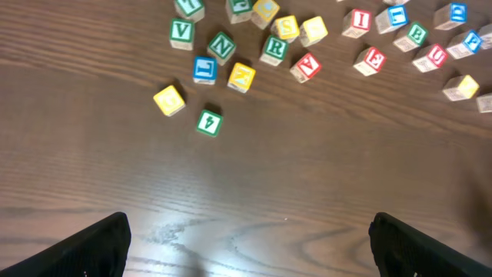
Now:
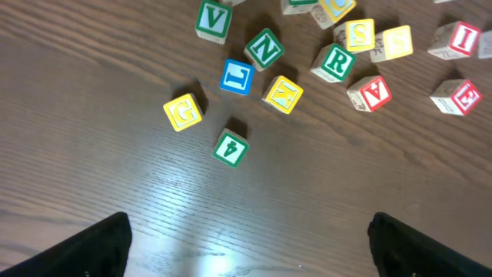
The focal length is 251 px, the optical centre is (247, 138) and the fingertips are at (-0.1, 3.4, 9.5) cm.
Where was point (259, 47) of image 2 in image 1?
[217, 45]
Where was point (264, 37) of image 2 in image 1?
[219, 38]
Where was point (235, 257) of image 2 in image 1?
[230, 219]
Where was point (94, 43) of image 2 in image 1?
[95, 63]
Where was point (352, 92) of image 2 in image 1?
[293, 69]
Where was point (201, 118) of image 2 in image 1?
[184, 103]
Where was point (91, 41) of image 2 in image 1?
[92, 62]
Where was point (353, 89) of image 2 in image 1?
[293, 67]
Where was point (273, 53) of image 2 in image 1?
[228, 48]
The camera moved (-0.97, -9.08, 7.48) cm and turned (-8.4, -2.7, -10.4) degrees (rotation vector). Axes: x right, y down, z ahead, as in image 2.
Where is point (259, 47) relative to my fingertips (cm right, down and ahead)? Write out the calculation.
Match in image 1: (217, 45)
Lens distortion: small
With the camera's turn undone = (217, 45) rotated by (8.4, 2.7, 10.4) degrees = (249, -2)
Parallax in y = -2 - 47 = -49 px
Pixels from centre = -2 - 138 = -140 px
Depth = (focal length × move down - pixels from centre × move ahead) / parallax = (251 × (-9.08) - (-140) × 7.48) / (-49) = (-2279.08 - (-1047.2)) / (-49) = -1231.88 / (-49) = 25.1 cm
Right of the camera = (x - centre x) × depth / focal length = (259 - 247) × 25.1 / 251 = 1.2 cm
Down from the camera = (y - centre y) × depth / focal length = (47 - 138) × 25.1 / 251 = -9.1 cm
Offset = (right, down, depth) - fingertips = (1.2, -9.1, 25.1) - (-0.1, 3.4, 9.5) = (1.3, -12.5, 15.6) cm
Would the fingertips close on that exact spot? no
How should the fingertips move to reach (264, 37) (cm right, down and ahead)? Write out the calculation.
Match in image 1: (219, 38)
Lens distortion: small
With the camera's turn undone = (219, 38) rotated by (8.4, 2.7, 10.4) degrees = (253, -10)
Parallax in y = -10 - 37 = -47 px
Pixels from centre = -10 - 138 = -148 px
Depth = (focal length × move down - pixels from centre × move ahead) / parallax = (251 × (-9.08) - (-148) × 7.48) / (-47) = (-2279.08 - (-1107.04)) / (-47) = -1172.04 / (-47) = 24.9 cm
Right of the camera = (x - centre x) × depth / focal length = (264 - 247) × 24.9 / 251 = 1.7 cm
Down from the camera = (y - centre y) × depth / focal length = (37 - 138) × 24.9 / 251 = -10.0 cm
Offset = (right, down, depth) - fingertips = (1.7, -10.0, 24.9) - (-0.1, 3.4, 9.5) = (1.8, -13.4, 15.4) cm
Would the fingertips close on that exact spot? no
